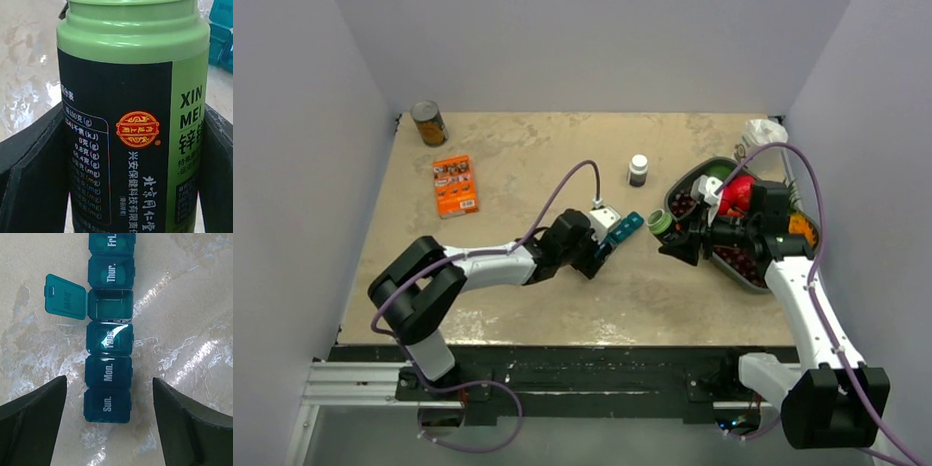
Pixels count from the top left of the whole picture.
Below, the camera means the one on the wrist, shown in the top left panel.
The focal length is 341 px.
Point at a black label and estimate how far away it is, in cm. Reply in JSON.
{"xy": [131, 115], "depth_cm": 9.6}
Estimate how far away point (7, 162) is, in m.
0.080
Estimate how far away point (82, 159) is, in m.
0.107
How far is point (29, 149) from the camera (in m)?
0.091
